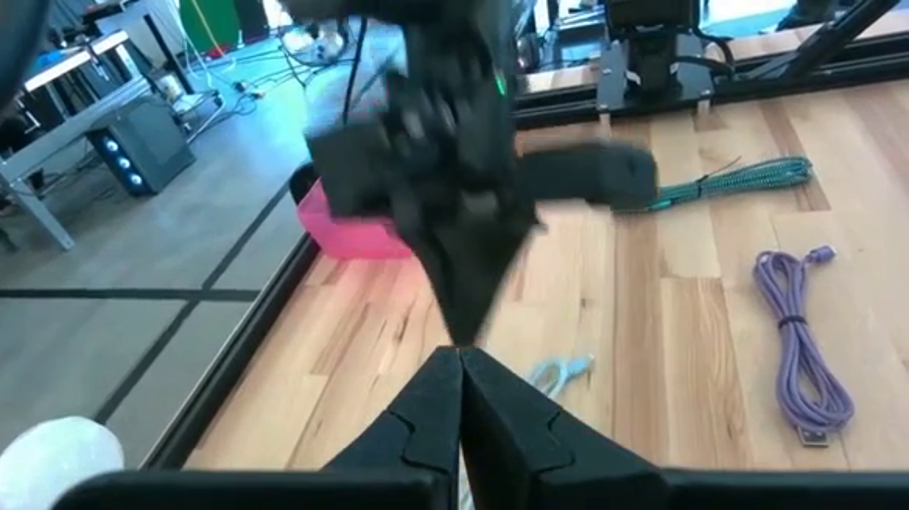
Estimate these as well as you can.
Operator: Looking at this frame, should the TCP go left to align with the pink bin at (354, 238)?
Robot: Yes.
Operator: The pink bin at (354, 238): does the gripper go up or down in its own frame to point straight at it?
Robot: Shift down.
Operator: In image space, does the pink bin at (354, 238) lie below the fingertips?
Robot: No.
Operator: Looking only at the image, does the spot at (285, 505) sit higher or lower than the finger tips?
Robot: The spot at (285, 505) is lower in the image.
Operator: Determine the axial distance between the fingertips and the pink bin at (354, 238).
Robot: 42.7 cm ahead.
